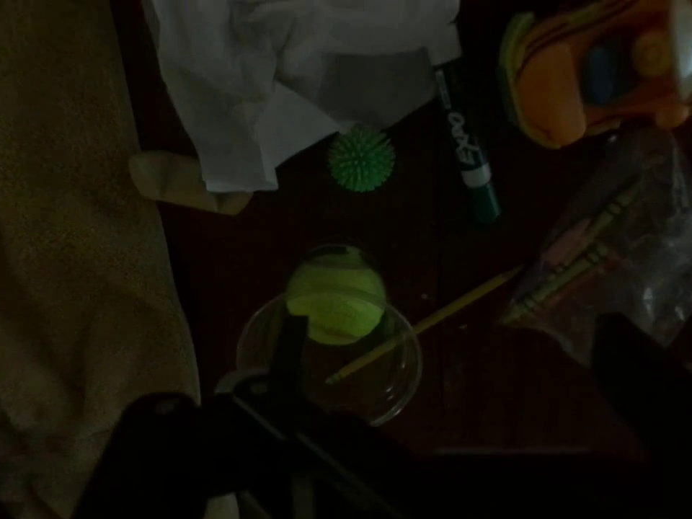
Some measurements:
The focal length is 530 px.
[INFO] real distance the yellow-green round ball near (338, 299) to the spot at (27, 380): 26.1 centimeters
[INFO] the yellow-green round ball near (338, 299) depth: 28.3 centimeters
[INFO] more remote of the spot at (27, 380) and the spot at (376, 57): the spot at (27, 380)
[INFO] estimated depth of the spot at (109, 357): 39.2 centimeters
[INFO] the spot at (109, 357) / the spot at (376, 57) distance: 28.3 centimeters
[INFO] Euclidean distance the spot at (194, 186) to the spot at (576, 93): 21.4 centimeters
